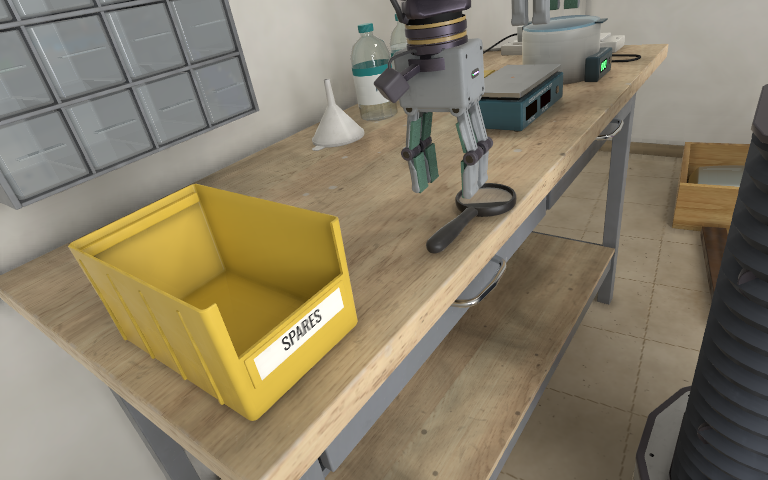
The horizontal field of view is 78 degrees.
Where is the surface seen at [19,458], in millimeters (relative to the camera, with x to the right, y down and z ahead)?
(-611, 366, 798)

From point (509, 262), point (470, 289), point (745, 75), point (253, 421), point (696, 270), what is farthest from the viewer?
point (745, 75)

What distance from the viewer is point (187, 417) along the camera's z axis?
0.419 metres

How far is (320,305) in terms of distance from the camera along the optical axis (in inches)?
17.04

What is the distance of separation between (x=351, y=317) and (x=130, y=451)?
0.760 meters

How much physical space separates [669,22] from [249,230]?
2681mm

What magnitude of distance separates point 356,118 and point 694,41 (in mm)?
2148

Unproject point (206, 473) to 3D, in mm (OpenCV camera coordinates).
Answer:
(-420, 552, 1126)

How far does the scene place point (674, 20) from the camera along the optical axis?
2.385m

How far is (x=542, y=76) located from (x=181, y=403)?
841 millimetres

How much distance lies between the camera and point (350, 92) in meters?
1.257

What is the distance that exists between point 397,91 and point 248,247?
24.6 cm

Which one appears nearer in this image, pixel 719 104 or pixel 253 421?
pixel 253 421

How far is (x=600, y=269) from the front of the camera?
1.526m

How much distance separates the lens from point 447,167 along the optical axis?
0.809 meters

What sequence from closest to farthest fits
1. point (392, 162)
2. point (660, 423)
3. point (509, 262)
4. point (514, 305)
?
point (392, 162), point (660, 423), point (514, 305), point (509, 262)

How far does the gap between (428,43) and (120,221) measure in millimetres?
369

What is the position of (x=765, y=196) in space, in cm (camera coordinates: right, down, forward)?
(45.6, -5.2, 56.9)

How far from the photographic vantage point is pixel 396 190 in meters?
0.760

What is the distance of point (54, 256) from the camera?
743 millimetres

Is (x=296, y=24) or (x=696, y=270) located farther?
(x=696, y=270)

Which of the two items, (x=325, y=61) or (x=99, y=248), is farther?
(x=325, y=61)

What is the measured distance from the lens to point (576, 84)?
1113 millimetres
